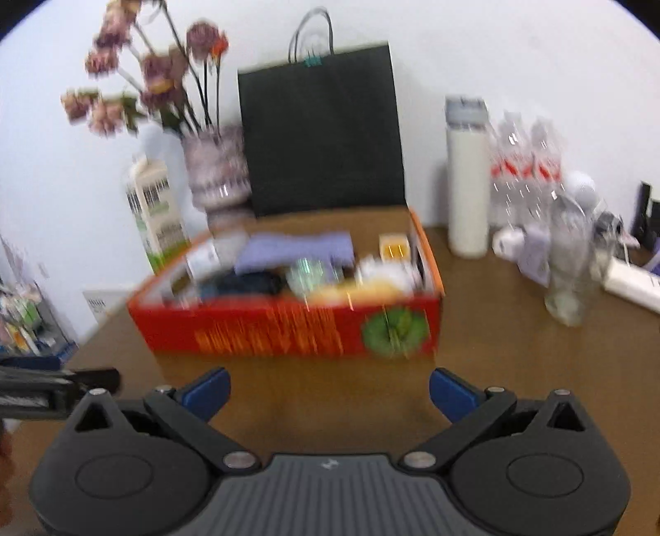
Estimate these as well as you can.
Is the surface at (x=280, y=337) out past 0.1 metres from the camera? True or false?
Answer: true
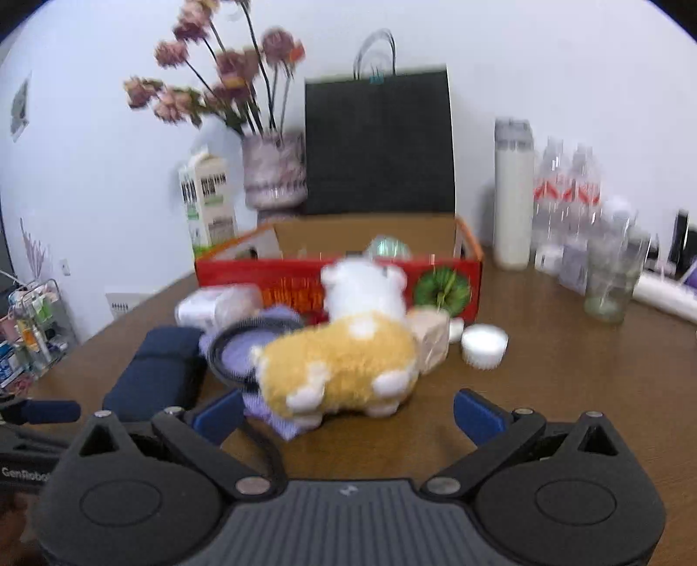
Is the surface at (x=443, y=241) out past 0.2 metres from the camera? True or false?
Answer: true
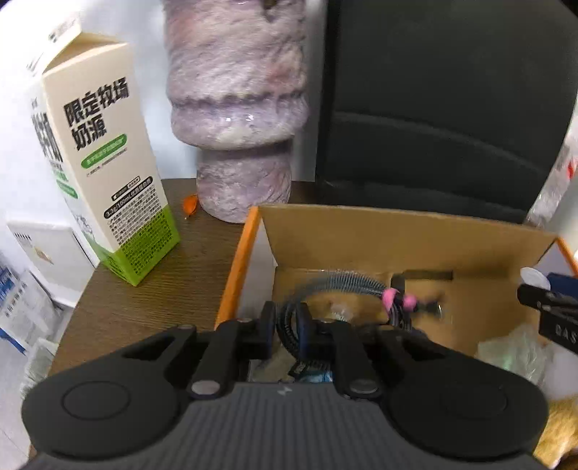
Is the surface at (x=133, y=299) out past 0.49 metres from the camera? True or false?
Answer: false
